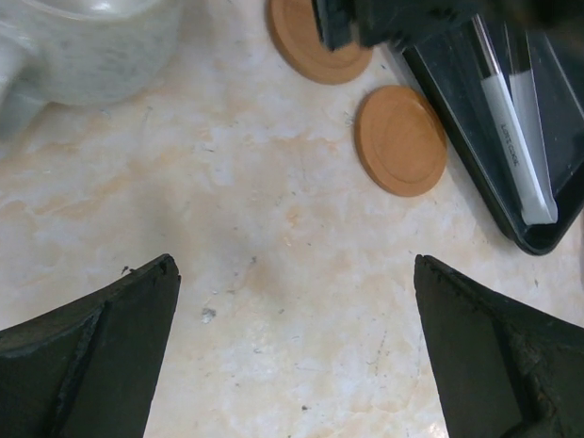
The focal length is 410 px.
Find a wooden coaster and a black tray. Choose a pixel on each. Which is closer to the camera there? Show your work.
Wooden coaster: pixel (401, 147), depth: about 32.0 cm
Black tray: pixel (581, 128), depth: about 45.7 cm
Compare the depths: 32.0 < 45.7
Closer to the camera: wooden coaster
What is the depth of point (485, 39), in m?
0.350
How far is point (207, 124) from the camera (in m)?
0.255
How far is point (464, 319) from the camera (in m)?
0.106
